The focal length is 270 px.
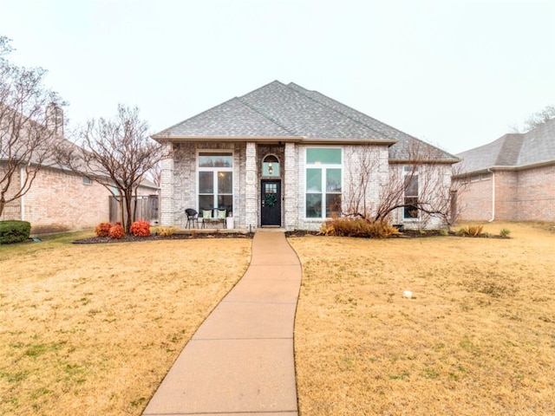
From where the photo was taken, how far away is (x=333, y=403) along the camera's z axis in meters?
2.16

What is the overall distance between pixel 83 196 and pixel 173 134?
9.52 m

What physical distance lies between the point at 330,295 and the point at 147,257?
552 centimetres

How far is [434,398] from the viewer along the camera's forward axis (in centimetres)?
224

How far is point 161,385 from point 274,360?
3.47 feet

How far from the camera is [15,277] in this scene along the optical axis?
6.05 metres

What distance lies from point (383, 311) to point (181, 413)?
10.2 feet

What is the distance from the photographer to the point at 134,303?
443cm

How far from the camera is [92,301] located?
4.56 m

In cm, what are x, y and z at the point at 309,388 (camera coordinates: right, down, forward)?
(27, 154, 234)

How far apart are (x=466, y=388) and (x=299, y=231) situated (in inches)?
402

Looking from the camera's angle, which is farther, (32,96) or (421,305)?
(32,96)

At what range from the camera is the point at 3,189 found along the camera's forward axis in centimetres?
1174

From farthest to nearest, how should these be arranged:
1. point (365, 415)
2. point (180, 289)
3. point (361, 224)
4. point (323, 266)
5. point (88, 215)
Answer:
point (88, 215) → point (361, 224) → point (323, 266) → point (180, 289) → point (365, 415)

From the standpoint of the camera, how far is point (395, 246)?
9.71 m

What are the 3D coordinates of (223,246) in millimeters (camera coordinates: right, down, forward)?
(-1857, 1322, 9398)

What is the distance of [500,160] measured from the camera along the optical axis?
1908cm

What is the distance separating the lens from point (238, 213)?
43.3 feet

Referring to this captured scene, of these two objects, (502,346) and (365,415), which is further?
(502,346)

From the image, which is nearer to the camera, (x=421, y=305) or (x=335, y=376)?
(x=335, y=376)

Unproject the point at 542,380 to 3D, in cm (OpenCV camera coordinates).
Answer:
(241, 157, 249)

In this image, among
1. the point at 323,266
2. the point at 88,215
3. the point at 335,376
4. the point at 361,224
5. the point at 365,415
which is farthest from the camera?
the point at 88,215

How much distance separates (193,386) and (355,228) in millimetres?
9873
